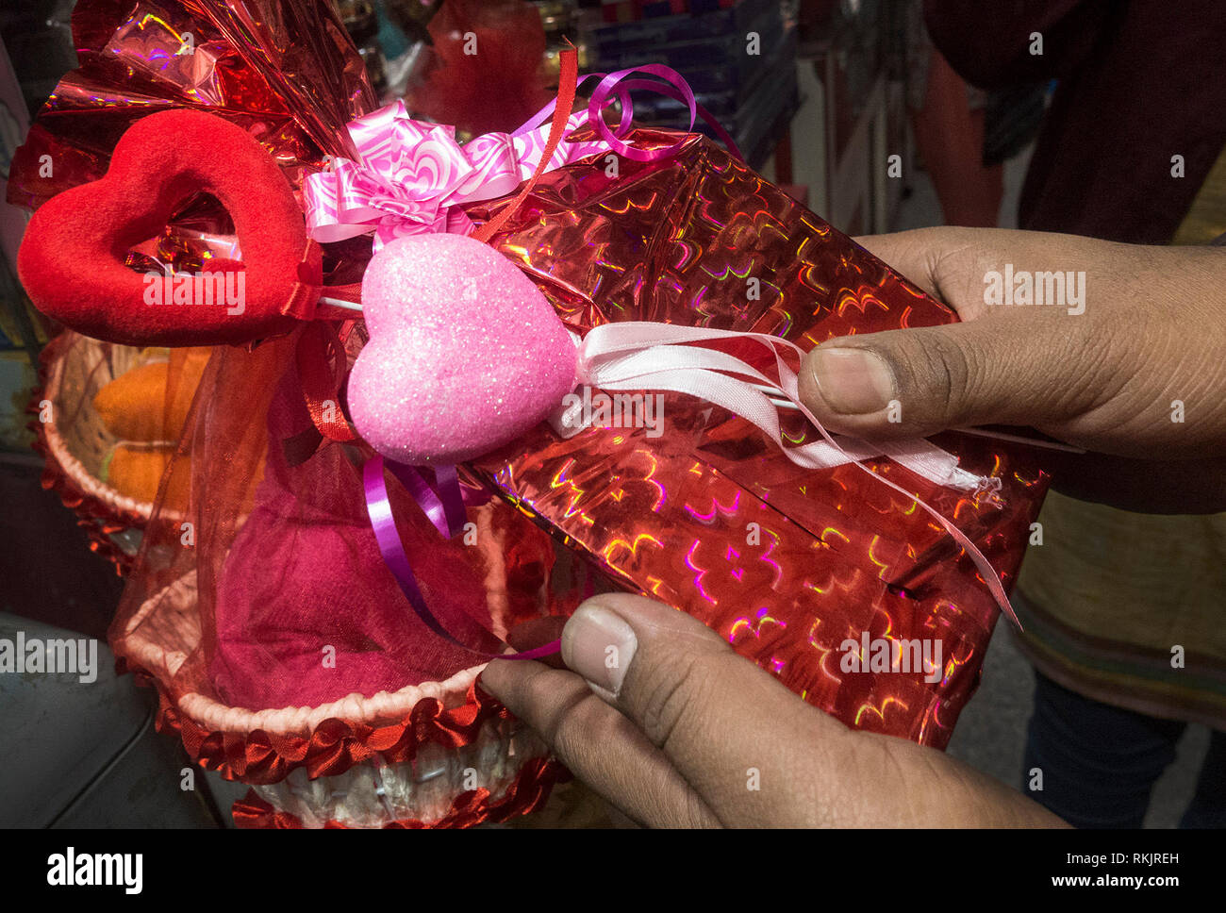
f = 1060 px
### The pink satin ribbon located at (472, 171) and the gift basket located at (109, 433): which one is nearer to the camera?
the pink satin ribbon

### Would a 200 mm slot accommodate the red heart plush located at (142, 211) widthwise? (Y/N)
Y

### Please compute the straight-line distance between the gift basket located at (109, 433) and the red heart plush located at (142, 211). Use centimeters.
13.3 cm

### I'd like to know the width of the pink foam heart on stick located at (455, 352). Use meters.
0.053 m

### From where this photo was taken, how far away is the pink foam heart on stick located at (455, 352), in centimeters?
24.4 cm

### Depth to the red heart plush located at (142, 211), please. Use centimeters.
24.2 cm

